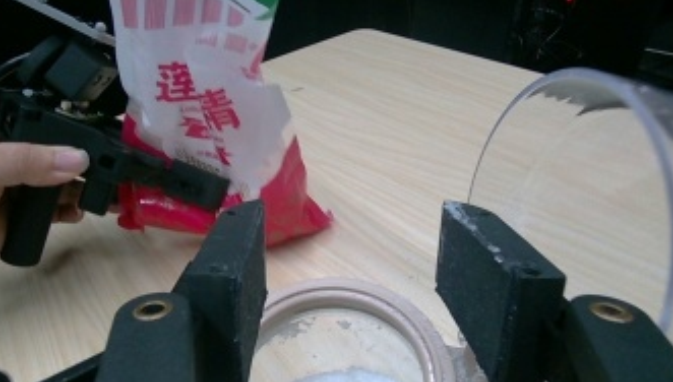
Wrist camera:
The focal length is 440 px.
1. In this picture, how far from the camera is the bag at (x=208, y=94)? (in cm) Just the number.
23.3
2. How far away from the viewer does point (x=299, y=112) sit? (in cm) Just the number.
48.6
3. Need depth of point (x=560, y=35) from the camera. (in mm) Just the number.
1865
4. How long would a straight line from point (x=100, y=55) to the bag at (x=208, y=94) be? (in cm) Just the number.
7.7
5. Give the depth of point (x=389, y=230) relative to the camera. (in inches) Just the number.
12.8
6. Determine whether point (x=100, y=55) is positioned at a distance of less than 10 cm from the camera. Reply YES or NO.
NO
